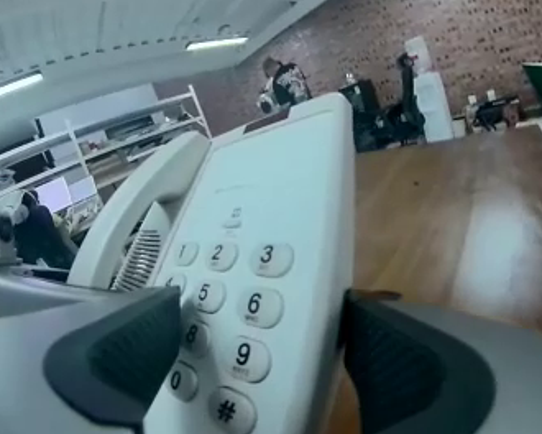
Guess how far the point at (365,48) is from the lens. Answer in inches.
111.4 in

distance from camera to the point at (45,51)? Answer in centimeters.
190.2 cm

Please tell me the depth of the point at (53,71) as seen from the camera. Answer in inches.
90.5 in

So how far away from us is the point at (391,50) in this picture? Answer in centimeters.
260.4 cm

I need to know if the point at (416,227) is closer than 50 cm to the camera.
Yes

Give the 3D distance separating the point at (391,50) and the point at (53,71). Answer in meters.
4.681 m

